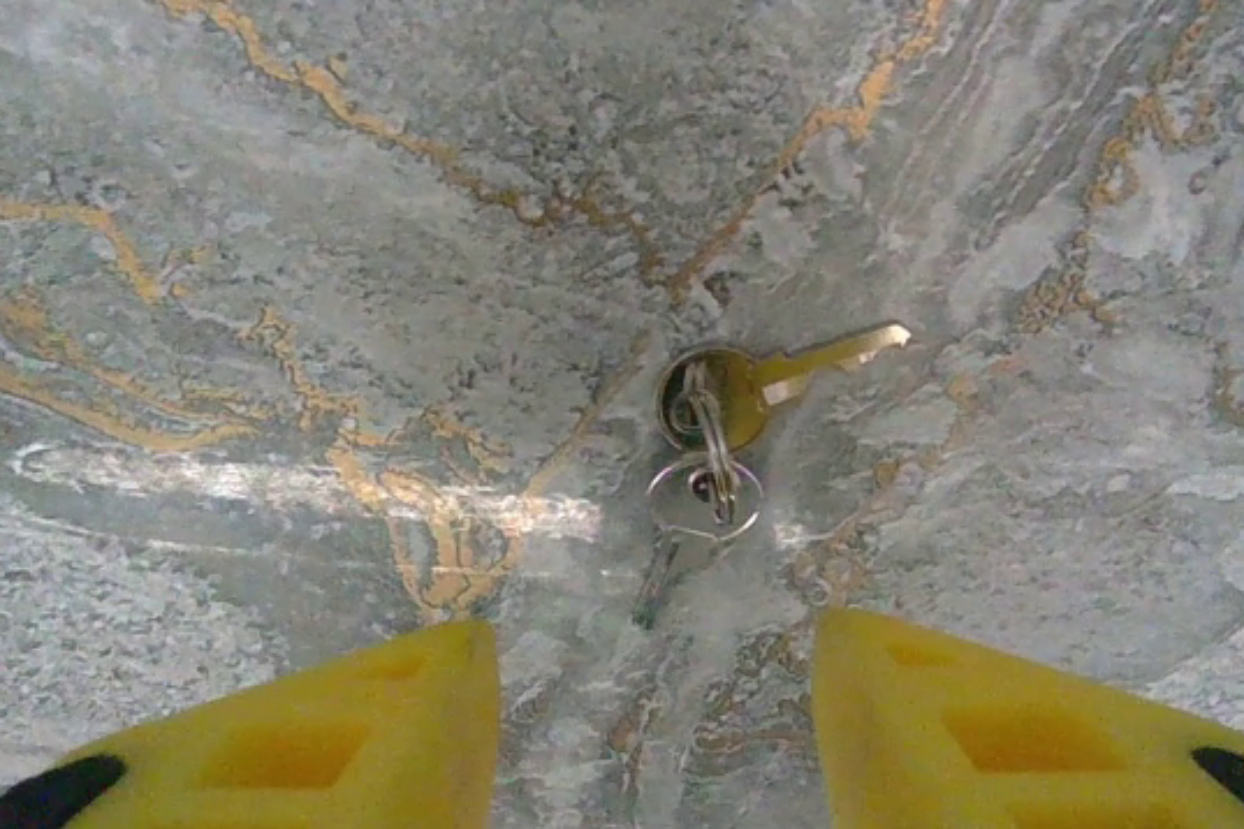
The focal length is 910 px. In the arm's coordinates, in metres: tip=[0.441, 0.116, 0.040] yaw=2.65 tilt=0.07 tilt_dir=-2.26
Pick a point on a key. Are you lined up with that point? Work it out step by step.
Key: pixel (763, 378)
Where the gripper would land: (652, 524)
Error right in the image ≈ 0.014 m
Error up in the image ≈ 0.021 m
Image right, in the arm's axes = (cos(yaw), sin(yaw)) = (cos(2.65), sin(2.65)) = (-0.882, 0.472)
Image up, in the arm's axes = (-sin(yaw), cos(yaw)) = (-0.472, -0.882)
Move = error right × image right + error up × image up = 0.014 × (-0.882, 0.472) + 0.021 × (-0.472, -0.882) = (-0.022, -0.012) m
New position = tip + move = (0.441, 0.116) + (-0.022, -0.012) = (0.419, 0.104) m
Length of the move = √((-0.022)² + (-0.012)²) = 0.025 m
Lined up (within 0.02 m)? 0.025 ≥ 0.02, so no
